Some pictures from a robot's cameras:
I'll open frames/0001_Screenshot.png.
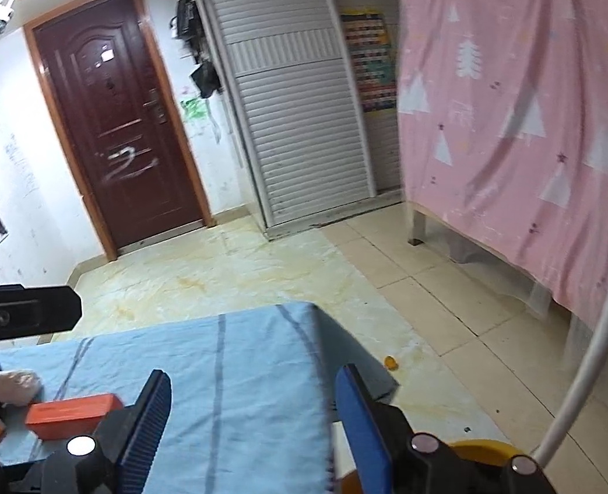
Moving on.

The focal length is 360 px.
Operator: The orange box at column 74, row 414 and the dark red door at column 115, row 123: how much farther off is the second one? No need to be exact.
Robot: That's about 201cm.
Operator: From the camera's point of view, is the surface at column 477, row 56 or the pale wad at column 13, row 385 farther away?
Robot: The more distant is the surface at column 477, row 56.
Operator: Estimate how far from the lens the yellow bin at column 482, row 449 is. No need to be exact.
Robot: 27cm.
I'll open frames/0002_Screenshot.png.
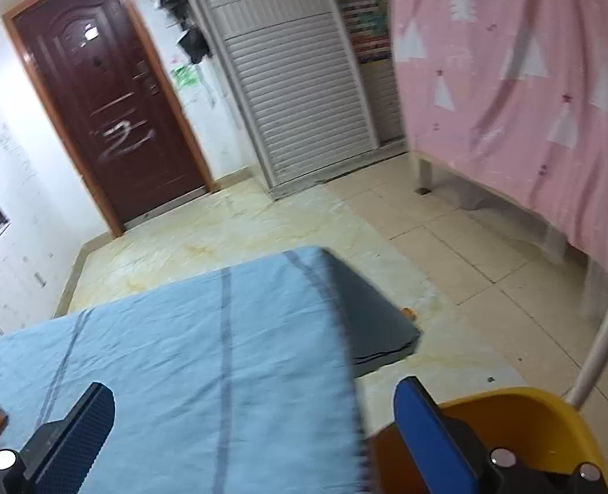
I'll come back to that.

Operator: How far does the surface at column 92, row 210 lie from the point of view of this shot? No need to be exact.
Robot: Its depth is about 239cm.
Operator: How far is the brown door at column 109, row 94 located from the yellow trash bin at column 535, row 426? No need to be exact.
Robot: roughly 273cm
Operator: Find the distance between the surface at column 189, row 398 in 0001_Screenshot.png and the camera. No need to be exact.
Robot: Around 25cm.
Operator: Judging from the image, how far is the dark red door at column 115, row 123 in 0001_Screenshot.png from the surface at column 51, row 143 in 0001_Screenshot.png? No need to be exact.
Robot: Close to 51cm.
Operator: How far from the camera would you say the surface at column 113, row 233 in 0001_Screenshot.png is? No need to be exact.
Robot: That's 250cm.
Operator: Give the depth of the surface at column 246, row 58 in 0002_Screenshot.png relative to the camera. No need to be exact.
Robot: 177cm.
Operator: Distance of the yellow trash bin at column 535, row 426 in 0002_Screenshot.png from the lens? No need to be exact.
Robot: Estimated at 25cm.
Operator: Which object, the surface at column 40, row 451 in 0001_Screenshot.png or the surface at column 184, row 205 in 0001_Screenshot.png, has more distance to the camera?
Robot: That would be the surface at column 184, row 205 in 0001_Screenshot.png.
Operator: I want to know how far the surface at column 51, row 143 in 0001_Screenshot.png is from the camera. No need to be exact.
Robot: Estimated at 204cm.
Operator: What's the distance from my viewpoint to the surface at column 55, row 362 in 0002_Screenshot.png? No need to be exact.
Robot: Approximately 26cm.
